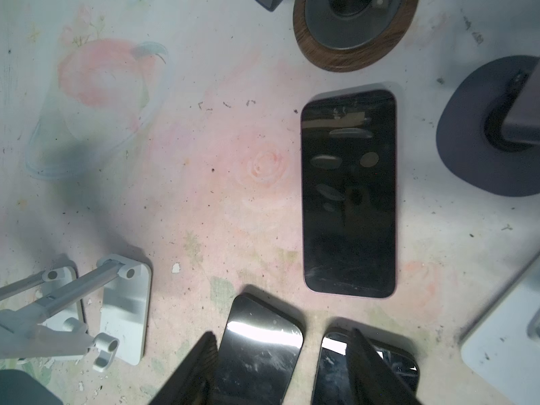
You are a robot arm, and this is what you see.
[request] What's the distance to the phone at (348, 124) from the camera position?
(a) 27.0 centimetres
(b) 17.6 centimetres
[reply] b
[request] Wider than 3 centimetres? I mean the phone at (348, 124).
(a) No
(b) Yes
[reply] b
